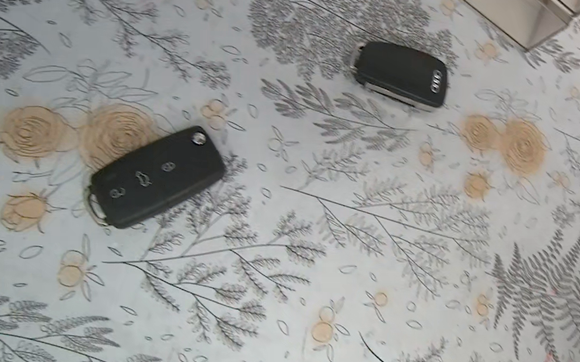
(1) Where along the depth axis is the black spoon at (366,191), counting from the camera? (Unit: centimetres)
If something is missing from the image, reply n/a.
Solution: n/a
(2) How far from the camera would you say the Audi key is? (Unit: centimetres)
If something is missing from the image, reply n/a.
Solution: 25.7 centimetres.
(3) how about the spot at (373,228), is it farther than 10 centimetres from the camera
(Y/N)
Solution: Y.
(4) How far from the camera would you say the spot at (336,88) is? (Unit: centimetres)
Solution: 26.9 centimetres.
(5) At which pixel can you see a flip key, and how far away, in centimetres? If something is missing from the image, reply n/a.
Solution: (156,176), 22.9 centimetres
